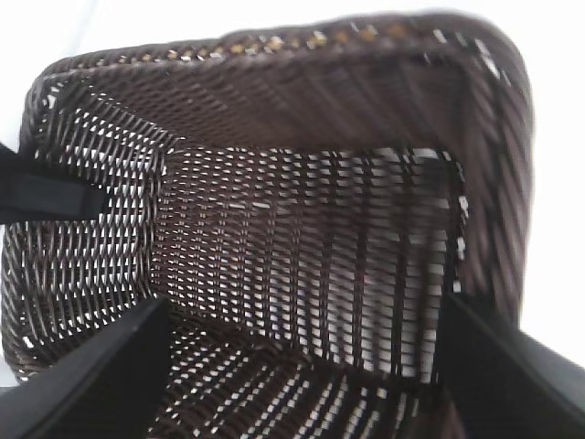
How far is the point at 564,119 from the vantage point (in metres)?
0.31

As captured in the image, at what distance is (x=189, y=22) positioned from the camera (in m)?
0.53

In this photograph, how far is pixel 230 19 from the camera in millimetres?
490

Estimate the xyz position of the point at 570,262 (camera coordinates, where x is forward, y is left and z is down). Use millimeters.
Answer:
(284, -165, 32)

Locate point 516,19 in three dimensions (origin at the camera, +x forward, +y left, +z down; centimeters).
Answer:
(34.8, -16.3, -14.0)

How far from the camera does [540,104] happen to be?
320 mm

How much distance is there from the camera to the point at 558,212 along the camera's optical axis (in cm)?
29.5

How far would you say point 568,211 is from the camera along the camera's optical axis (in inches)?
11.51

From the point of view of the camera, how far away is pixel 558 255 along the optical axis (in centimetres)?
28.8

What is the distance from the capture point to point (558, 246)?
28.9cm

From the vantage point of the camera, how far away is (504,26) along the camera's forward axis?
0.35 meters
